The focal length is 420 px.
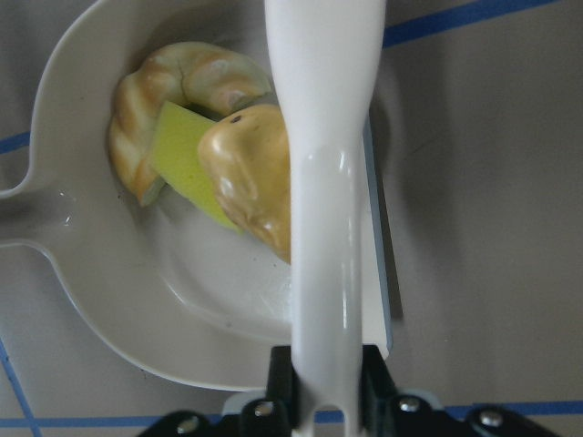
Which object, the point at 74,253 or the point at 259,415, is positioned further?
the point at 74,253

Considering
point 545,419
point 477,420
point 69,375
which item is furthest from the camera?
point 69,375

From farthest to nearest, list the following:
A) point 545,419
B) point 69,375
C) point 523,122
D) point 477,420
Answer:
point 69,375
point 545,419
point 523,122
point 477,420

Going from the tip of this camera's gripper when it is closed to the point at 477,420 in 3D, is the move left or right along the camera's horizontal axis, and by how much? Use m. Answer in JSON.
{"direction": "right", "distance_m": 0.034}

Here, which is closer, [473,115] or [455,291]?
[473,115]

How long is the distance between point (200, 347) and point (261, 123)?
0.15 meters

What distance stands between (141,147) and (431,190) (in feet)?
0.55

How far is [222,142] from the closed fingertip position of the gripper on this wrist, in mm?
112

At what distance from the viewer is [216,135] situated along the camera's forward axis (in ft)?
0.66

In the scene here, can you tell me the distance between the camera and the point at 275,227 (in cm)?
20.5

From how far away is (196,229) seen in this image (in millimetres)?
273

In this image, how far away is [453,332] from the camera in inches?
10.37

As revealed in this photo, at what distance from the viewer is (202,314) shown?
0.28 metres

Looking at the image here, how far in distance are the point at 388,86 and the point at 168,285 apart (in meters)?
0.19

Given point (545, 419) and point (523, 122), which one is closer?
point (523, 122)

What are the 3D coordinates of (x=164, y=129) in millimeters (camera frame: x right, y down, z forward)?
(-73, -48, 233)

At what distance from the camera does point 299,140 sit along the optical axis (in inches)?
5.67

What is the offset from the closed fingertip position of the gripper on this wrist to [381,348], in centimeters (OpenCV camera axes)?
(4.1, 2.2, 10.0)

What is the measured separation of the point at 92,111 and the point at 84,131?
0.01 m

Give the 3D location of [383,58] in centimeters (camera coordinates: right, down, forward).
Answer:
(4.7, -8.5, 22.8)

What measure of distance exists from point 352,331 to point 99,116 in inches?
7.49

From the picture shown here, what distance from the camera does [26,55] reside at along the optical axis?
10.87 inches

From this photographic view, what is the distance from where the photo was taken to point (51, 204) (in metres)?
0.25

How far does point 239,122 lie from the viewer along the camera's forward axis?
0.656 feet

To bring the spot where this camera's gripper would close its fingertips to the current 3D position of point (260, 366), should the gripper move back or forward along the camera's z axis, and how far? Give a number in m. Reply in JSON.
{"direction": "forward", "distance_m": 0.094}

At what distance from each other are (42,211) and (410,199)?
21.6 centimetres

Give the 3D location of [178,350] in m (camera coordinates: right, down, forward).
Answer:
(-0.072, 0.082, 0.257)
